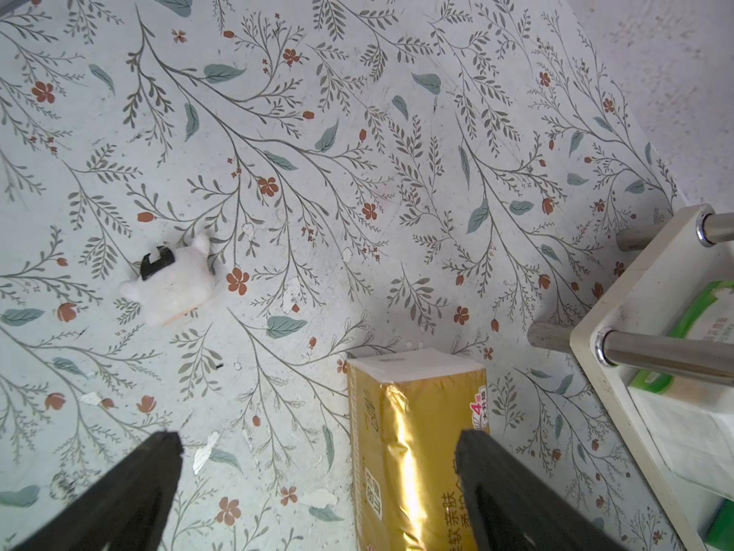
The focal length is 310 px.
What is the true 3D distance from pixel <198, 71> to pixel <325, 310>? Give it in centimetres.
About 20 centimetres apart.
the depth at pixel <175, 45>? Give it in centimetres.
22 centimetres from the camera.
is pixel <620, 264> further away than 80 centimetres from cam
no
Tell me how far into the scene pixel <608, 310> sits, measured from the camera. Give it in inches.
11 inches, roughly.
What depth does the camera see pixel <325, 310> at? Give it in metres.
About 0.25 metres.
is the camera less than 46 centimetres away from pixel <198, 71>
yes
